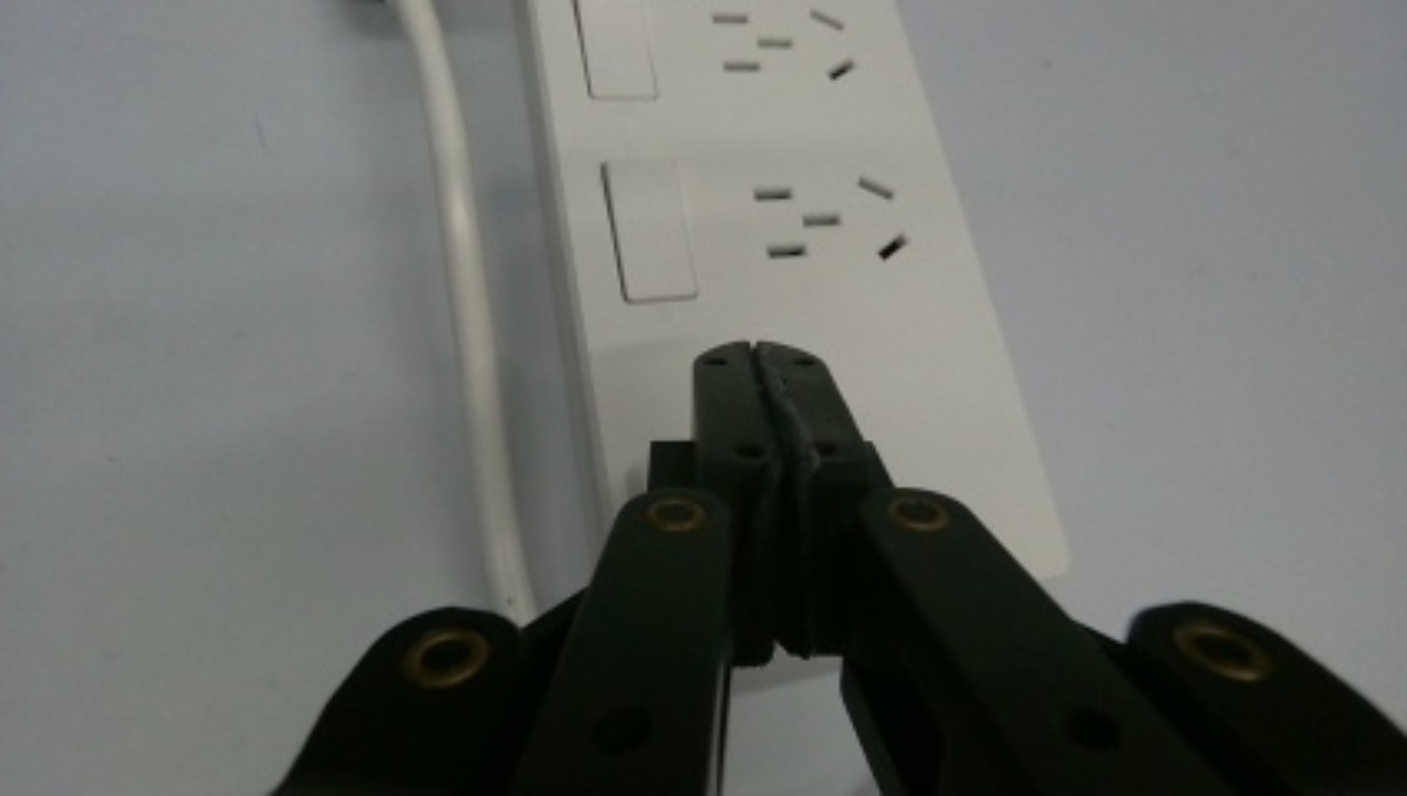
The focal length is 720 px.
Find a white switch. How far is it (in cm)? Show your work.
Position in the image: (642, 180)
Endpoints: (616, 235), (685, 224)
Apparent span = sqrt((685 - 616)^2 + (235 - 224)^2) = 70 px
Physical span: about 1.3 cm
Distance from the camera = focal length * physical span / apparent span = 720 * 1.3 / 70 = 13.4 cm
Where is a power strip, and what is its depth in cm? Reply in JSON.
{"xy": [758, 223], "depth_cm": 14.2}
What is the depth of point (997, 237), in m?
0.187
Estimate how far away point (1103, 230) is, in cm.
19.7
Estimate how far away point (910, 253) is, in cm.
14.8
